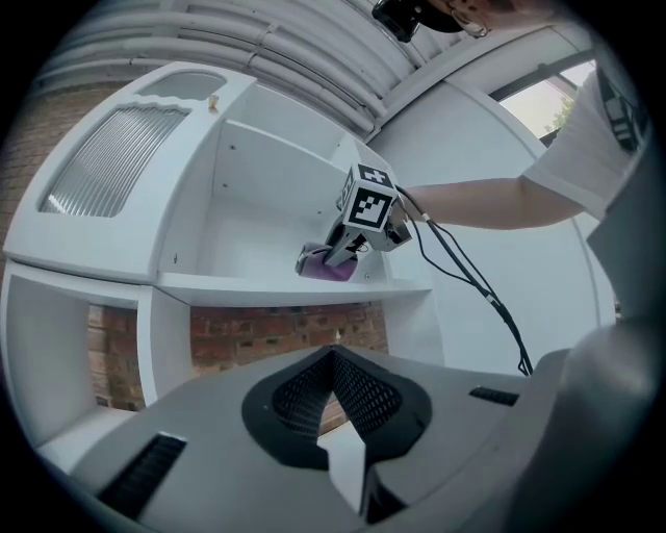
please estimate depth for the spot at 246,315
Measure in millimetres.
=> 419 mm
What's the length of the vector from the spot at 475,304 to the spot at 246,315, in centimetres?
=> 95.6 cm
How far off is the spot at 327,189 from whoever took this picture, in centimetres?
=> 44.7 cm
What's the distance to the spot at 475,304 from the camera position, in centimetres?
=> 59.4 cm
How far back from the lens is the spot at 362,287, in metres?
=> 0.290 m
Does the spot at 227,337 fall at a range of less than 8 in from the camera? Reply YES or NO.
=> NO
